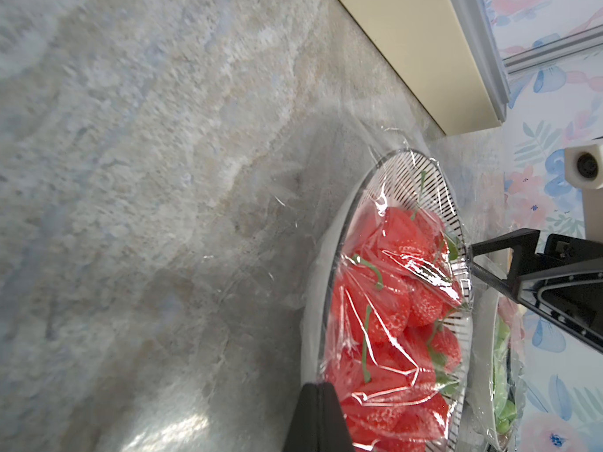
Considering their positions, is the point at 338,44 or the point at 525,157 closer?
the point at 338,44

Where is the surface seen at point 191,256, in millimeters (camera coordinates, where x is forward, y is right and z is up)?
(107, -39, -10)

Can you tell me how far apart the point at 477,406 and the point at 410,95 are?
31.8cm

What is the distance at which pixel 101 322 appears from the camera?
3.45 inches

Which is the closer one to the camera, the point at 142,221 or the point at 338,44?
the point at 142,221

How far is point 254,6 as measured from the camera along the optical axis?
13.2 cm

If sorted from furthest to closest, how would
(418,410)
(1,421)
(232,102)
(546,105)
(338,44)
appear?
1. (546,105)
2. (338,44)
3. (418,410)
4. (232,102)
5. (1,421)

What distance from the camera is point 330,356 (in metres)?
0.121

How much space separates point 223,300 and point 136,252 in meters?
0.036

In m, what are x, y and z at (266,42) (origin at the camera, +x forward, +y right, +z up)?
(0.136, -0.015, 0.079)

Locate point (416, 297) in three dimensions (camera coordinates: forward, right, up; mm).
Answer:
(164, 66, -38)

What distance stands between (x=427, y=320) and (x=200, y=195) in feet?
0.460

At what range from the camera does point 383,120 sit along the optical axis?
21.9 cm

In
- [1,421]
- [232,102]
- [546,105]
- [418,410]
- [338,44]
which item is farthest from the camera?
[546,105]

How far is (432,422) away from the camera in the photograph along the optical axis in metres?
0.158

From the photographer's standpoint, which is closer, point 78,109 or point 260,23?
point 78,109

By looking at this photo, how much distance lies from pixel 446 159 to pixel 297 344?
29.1 centimetres

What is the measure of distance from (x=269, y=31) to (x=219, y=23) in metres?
0.027

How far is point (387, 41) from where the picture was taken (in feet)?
0.675

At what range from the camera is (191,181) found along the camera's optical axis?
0.109 metres

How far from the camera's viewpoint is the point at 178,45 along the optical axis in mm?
106

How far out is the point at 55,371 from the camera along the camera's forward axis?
0.263 ft
